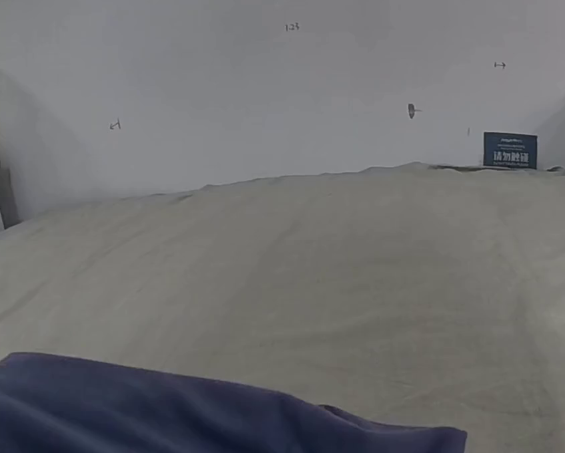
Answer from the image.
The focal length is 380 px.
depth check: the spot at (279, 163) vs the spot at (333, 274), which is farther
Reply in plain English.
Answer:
Of the spot at (279, 163) and the spot at (333, 274), the one sitting further away is the spot at (279, 163).
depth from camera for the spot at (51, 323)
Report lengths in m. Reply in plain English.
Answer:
The camera depth at the spot at (51, 323) is 0.324 metres.
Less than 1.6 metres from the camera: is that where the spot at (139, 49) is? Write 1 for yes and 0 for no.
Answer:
1
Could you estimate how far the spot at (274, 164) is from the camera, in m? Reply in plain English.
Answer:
The camera depth at the spot at (274, 164) is 1.210 metres.
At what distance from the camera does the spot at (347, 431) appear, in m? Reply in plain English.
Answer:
Measured from the camera, the spot at (347, 431) is 0.118 metres away.
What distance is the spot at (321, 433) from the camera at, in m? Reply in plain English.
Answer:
The camera sees the spot at (321, 433) at a depth of 0.121 metres.
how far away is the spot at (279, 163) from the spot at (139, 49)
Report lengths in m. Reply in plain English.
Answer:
The direct distance between the spot at (139, 49) and the spot at (279, 163) works out to 0.656 metres.
